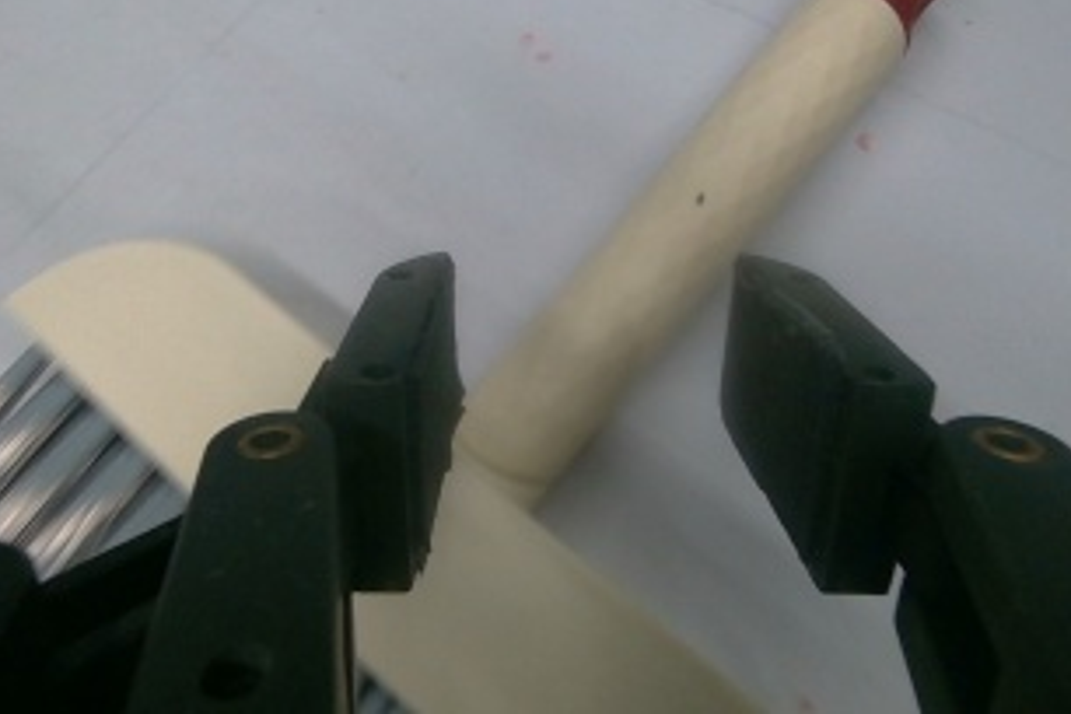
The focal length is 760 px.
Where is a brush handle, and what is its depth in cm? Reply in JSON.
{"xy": [544, 400], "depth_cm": 13.6}
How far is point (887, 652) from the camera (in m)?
0.12
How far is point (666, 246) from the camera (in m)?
0.14
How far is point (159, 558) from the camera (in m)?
0.07
